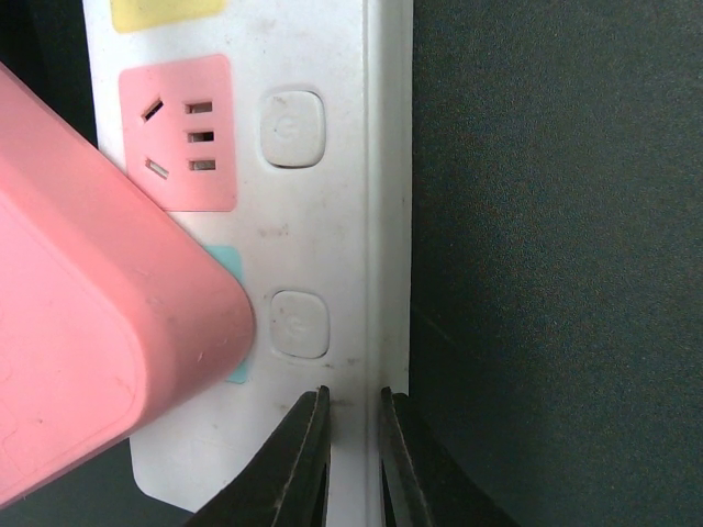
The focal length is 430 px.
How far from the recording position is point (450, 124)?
10.3 cm

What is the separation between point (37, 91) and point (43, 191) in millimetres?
101

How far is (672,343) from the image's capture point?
0.303 ft

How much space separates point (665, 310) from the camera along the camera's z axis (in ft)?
0.302

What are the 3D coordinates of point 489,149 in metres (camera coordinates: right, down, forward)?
(0.032, -0.027, 0.100)

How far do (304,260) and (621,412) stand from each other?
0.081 m

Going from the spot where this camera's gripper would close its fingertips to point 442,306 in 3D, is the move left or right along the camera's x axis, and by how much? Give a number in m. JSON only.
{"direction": "right", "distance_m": 0.022}

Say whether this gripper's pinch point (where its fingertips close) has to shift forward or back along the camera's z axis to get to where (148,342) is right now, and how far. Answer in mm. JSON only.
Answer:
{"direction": "back", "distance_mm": 21}

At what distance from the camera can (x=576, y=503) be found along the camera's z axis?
10.6 cm

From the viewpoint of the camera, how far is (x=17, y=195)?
0.079 metres

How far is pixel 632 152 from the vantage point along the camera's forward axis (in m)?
0.090

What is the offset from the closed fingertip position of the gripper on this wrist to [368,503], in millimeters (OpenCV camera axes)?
(3, 20, 0)

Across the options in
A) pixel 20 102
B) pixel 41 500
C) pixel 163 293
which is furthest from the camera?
pixel 41 500

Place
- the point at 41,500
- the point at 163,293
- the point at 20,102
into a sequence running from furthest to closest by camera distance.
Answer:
1. the point at 41,500
2. the point at 20,102
3. the point at 163,293

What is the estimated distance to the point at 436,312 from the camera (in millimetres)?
112

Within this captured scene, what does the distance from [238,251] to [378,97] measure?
0.145ft

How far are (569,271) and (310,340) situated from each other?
0.199 feet

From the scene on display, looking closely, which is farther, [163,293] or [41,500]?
[41,500]

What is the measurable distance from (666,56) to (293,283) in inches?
3.45

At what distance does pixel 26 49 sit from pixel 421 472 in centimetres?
18.9

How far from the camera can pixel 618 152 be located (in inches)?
3.56

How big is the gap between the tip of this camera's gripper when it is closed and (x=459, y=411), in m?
0.034

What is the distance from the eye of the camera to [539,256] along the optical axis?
100 millimetres

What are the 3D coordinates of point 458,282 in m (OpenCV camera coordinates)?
(0.027, 0.004, 0.108)

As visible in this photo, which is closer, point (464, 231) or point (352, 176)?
point (352, 176)

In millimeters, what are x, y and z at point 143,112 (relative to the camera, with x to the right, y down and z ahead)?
(-49, -36, 99)

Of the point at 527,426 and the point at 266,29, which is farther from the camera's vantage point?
the point at 527,426
